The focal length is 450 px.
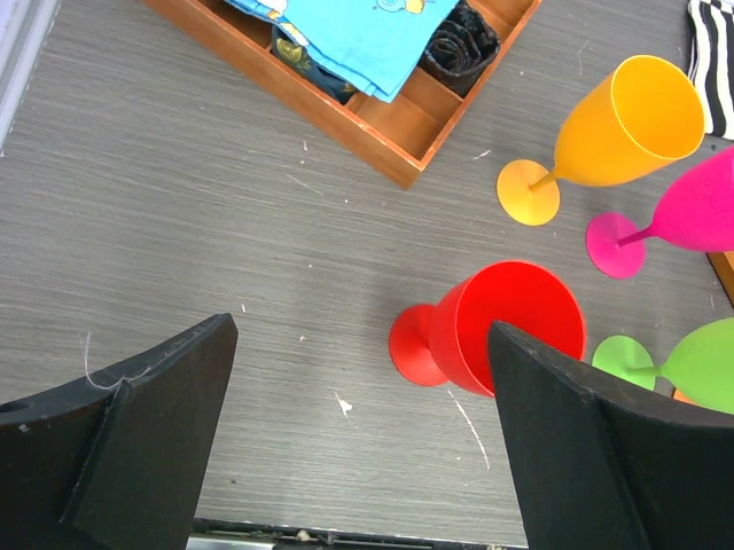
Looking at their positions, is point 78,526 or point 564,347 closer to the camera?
point 78,526

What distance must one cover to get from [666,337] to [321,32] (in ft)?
1.519

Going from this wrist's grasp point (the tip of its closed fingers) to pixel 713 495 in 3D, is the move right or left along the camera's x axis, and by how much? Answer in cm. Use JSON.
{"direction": "right", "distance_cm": 4.7}

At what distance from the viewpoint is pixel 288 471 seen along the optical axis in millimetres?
367

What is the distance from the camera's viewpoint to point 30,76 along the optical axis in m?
0.390

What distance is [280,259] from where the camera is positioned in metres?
0.403

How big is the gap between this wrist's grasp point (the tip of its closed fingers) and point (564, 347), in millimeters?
179

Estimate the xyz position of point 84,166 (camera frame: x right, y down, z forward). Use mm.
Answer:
(-244, -95, 383)

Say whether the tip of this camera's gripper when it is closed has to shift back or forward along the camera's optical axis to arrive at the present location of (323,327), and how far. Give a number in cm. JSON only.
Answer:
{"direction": "forward", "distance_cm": 24.9}

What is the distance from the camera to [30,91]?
38.7 centimetres

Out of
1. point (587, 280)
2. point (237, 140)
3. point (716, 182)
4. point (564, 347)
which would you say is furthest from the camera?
point (587, 280)

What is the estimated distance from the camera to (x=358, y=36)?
1.287ft

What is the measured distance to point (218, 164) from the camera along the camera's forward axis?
16.11 inches

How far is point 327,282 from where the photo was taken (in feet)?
1.338

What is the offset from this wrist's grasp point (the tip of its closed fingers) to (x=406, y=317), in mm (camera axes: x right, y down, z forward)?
(38, 21, 265)

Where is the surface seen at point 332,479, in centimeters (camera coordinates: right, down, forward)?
(-2.9, 16.9, 37.3)

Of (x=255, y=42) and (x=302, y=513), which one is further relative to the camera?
(x=255, y=42)

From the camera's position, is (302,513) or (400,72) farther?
(400,72)

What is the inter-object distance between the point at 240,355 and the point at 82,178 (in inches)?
8.03

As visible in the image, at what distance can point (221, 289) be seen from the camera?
386mm

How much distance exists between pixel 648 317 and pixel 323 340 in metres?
0.348

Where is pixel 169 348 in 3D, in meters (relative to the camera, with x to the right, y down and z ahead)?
(-0.048, 0.018, 0.109)

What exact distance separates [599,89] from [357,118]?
192mm

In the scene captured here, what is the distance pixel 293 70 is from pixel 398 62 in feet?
0.305

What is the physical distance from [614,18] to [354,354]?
53.6cm

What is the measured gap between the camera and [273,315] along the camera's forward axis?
0.391 metres

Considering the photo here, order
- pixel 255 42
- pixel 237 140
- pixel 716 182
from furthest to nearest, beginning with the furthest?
pixel 237 140, pixel 255 42, pixel 716 182
